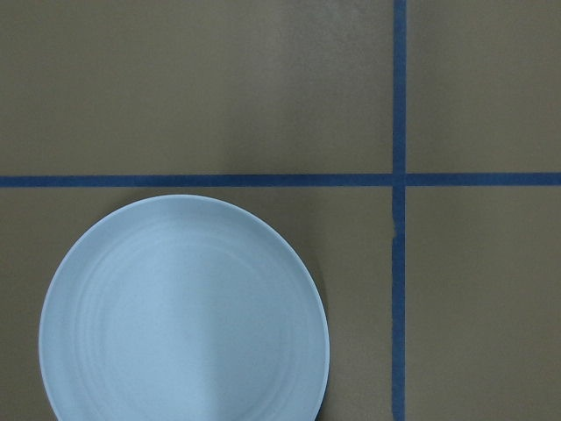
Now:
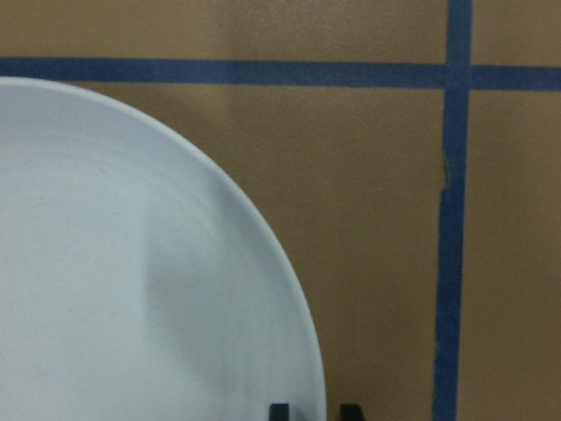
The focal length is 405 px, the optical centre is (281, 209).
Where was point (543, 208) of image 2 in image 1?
[447, 247]
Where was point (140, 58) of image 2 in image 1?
[235, 174]
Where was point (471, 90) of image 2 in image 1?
[406, 186]
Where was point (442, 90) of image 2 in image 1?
[391, 187]
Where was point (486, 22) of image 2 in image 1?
[413, 151]
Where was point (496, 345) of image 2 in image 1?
[425, 320]
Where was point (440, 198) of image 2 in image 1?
[392, 243]
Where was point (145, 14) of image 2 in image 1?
[236, 152]
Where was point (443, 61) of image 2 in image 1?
[391, 172]
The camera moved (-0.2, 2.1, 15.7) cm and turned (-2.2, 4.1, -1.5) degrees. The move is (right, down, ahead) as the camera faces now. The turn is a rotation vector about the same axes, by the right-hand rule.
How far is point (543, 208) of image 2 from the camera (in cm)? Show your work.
In image 1: (447, 247)
Lens distortion: small
With the camera's turn undone = (447, 247) rotated by (2.2, -4.1, 1.5) degrees = (413, 234)
Parallax in x = 413 - 543 = -130 px
Pixels from centre = 413 - 281 = 132 px
Depth = (focal length * move right - pixels from centre * move ahead) / parallax = (405 * (-0.2) - 132 * 15.7) / (-130) = (-81 - 2072.4) / (-130) = -2153.4 / (-130) = 16.6 cm
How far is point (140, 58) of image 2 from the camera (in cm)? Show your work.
In image 1: (235, 174)
Lens distortion: small
With the camera's turn undone = (235, 174) rotated by (2.2, -4.1, 1.5) degrees = (206, 156)
Parallax in y = 156 - 58 = 98 px
Pixels from centre = 156 - 209 = -53 px
Depth = (focal length * move down - pixels from centre * move ahead) / parallax = (405 * 2.1 - (-53) * 15.7) / 98 = (850.5 - (-832.1)) / 98 = 1682.6 / 98 = 17.2 cm
